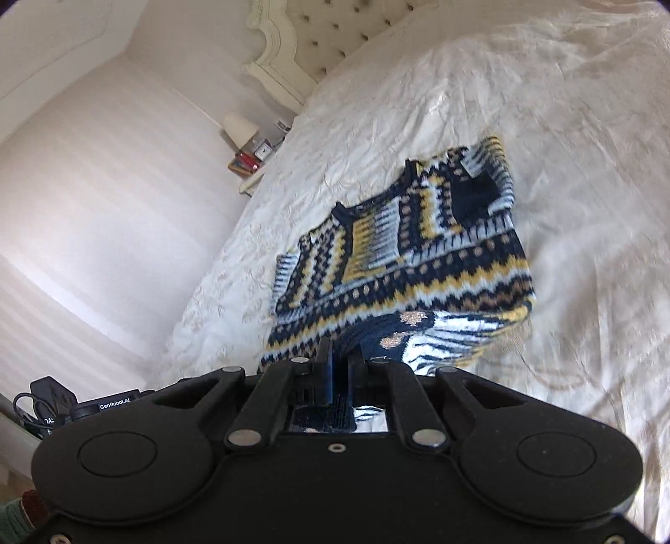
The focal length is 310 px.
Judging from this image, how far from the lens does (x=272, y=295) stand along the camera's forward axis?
0.587 meters

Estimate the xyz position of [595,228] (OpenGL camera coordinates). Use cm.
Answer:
(22.9, 4.2, -20.8)

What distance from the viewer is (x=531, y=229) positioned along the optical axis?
0.266m

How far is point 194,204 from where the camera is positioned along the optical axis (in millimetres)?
1721

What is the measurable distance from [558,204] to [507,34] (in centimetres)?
65.7

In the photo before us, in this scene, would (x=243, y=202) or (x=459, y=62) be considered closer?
(x=459, y=62)

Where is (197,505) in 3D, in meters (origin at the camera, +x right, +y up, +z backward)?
(-0.023, -0.037, -0.036)

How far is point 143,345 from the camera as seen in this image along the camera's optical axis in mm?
1297

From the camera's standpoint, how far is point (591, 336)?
170mm

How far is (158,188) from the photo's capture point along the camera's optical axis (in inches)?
61.49

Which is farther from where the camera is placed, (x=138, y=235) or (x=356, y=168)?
(x=138, y=235)

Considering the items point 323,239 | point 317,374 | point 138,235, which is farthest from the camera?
point 138,235

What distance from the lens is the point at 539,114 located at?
0.320 meters

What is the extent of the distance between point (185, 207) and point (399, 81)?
4.623 feet

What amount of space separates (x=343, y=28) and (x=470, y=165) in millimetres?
1479

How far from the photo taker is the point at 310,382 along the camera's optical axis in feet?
0.329

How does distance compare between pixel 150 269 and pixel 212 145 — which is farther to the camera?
pixel 212 145

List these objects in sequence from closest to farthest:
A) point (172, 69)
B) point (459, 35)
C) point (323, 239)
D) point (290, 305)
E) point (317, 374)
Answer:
point (317, 374)
point (290, 305)
point (323, 239)
point (459, 35)
point (172, 69)

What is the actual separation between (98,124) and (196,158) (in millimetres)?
747

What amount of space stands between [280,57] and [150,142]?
0.956m

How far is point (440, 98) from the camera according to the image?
56.5 centimetres

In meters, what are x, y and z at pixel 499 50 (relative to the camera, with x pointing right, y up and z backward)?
(0.379, 0.537, -0.528)

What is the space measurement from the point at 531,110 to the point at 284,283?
1.648ft
